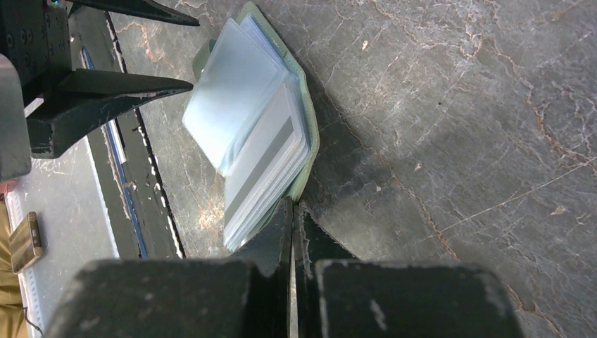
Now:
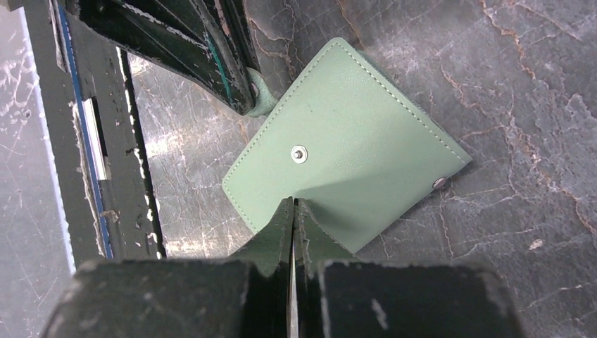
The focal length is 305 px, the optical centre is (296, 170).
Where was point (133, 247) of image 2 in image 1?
[147, 202]
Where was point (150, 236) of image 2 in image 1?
[155, 186]
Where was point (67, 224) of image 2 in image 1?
[107, 209]
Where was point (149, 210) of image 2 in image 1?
[152, 167]
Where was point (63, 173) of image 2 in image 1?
[100, 171]
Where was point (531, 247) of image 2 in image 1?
[362, 50]
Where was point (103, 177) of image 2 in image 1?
[123, 160]
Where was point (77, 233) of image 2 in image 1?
[113, 212]
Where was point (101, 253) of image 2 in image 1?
[127, 217]
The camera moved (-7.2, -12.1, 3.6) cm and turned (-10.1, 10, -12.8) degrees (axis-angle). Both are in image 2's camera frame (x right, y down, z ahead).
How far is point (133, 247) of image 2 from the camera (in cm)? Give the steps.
Same point in image 1: (147, 202)
Lens distortion: small
With the camera's turn undone = (147, 202) rotated by (10.1, -10, 12.8) degrees = (75, 105)
Shift in y = 105 − 247 = -142 px
Pixels from centre = 105 − 170 = -65 px
Depth = (focal length × move down − pixels from centre × move ahead) ÷ shift = (305 × (-12.1) − (-65) × 3.6) ÷ (-142) = (-3690.5 − (-234)) ÷ (-142) = -3456.5 ÷ (-142) = 24.3 cm
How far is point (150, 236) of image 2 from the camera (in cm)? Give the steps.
Same point in image 1: (155, 186)
Lens distortion: small
With the camera's turn undone = (155, 186) rotated by (10.1, -10, 12.8) degrees = (87, 89)
Shift in y = 89 − 236 = -147 px
Pixels from centre = 89 − 170 = -81 px
Depth = (focal length × move down − pixels from centre × move ahead) ÷ shift = (305 × (-12.1) − (-81) × 3.6) ÷ (-147) = (-3690.5 − (-291.6)) ÷ (-147) = -3398.9 ÷ (-147) = 23.1 cm
